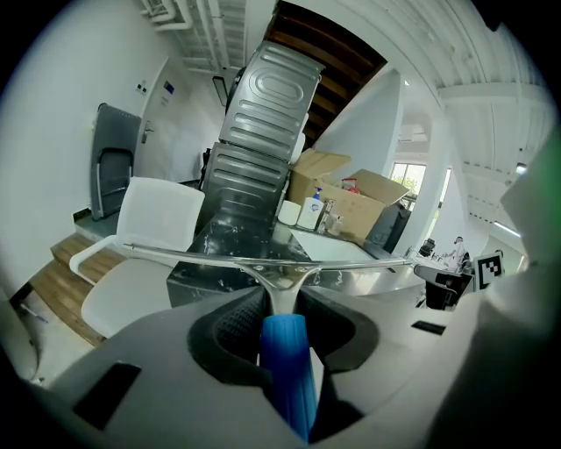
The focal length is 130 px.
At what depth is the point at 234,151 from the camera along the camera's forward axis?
29.68 inches

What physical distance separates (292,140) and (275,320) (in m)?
0.968

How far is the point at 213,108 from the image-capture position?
2.654 metres

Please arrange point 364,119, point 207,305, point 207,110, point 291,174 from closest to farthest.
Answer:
point 207,305, point 291,174, point 364,119, point 207,110

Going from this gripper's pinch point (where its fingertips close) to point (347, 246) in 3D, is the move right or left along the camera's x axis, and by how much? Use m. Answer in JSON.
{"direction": "right", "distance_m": 0.358}

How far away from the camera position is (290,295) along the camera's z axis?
9.8 centimetres

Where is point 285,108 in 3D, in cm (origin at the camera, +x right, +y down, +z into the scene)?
(3.0, -77.0, 71.4)

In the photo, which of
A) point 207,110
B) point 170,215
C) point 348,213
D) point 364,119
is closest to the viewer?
point 170,215

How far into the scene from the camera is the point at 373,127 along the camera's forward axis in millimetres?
1119

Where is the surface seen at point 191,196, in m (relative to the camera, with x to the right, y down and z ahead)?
(-0.448, -0.137, 0.585)

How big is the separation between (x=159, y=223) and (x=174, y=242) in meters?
0.137

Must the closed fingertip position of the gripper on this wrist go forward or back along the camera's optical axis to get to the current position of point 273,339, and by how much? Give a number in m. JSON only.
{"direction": "back", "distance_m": 0.037}

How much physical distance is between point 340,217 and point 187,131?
351.4cm

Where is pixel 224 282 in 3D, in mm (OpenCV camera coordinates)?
(-86, 91, 186)

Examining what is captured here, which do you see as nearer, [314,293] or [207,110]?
[314,293]

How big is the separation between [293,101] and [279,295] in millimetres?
1080

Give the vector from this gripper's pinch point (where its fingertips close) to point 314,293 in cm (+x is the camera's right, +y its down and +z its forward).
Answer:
(1.7, -0.1, -1.8)

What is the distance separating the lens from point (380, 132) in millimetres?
1031

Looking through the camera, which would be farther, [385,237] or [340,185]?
[385,237]

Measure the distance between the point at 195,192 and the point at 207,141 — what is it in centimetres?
390.3

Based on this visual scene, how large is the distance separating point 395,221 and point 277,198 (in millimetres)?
1669

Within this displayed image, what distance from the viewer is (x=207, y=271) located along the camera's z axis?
0.195 metres

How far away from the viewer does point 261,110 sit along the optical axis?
0.691m

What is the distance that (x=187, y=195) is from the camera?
1.904ft

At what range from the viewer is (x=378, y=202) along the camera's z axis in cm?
76.6

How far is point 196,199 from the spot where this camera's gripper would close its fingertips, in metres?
0.665

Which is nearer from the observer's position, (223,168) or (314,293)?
(314,293)
